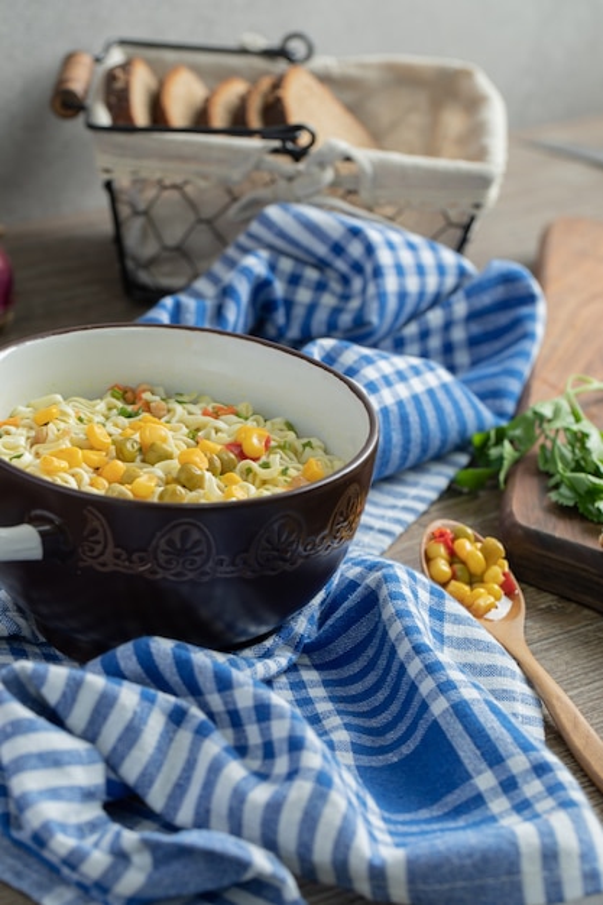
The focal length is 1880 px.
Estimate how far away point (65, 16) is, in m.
1.420
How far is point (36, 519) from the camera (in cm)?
88.0
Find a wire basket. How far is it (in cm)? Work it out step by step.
Location: (284, 165)
Opposite edges: (101, 174), (505, 135)
Apparent size = √((505 − 101)² + (174 − 135)²) = 406 px
Actual size ≈ 27.3 cm
Depth = focal length × actual size ÷ apparent size = 1880 × 27.3 ÷ 406 = 126.4 cm
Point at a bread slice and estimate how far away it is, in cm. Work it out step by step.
Location: (313, 109)
Opposite edges: (272, 86), (376, 143)
Apparent size = √((376 − 272)² + (143 − 86)²) = 119 px
Actual size ≈ 8.5 cm
Depth = focal length × actual size ÷ apparent size = 1880 × 8.5 ÷ 119 = 134.3 cm
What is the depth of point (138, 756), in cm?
85.1
